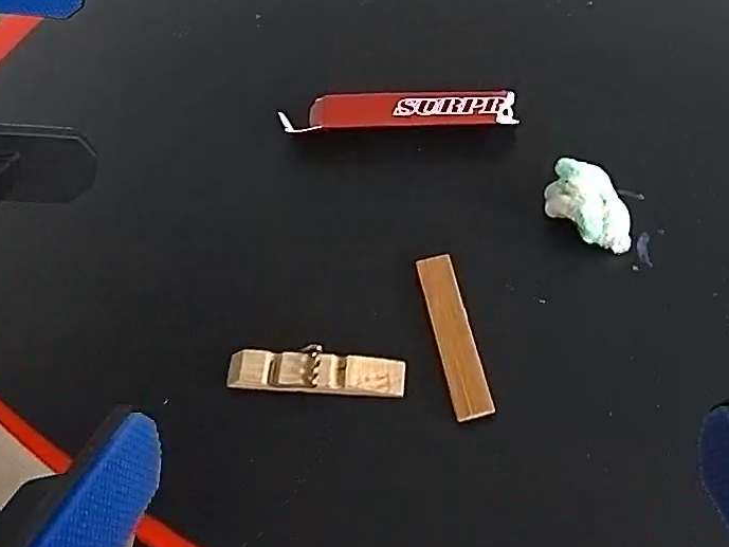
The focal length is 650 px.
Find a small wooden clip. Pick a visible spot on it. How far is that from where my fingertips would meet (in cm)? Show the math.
Where the fingertips would meet: pixel (428, 407), depth ≈ 12.9 cm
Small wooden clip: pixel (257, 370), depth ≈ 20.3 cm
Ahead = object depth - fingertip depth = 20.3 - 12.9 = 7.4 cm
Right of the fingertips ≈ -5.5 cm
Down from the fingertips ≈ 1.0 cm
Distance = √(ahead² + right² + down²) = √(7.4² + (-5.5)² + 1.0²) = 9.3 cm
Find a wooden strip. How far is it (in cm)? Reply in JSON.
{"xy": [469, 394], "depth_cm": 19.7}
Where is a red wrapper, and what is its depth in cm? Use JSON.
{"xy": [369, 107], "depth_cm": 26.0}
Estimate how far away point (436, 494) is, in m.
0.18
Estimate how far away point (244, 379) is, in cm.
20.2
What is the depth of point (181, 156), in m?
0.27
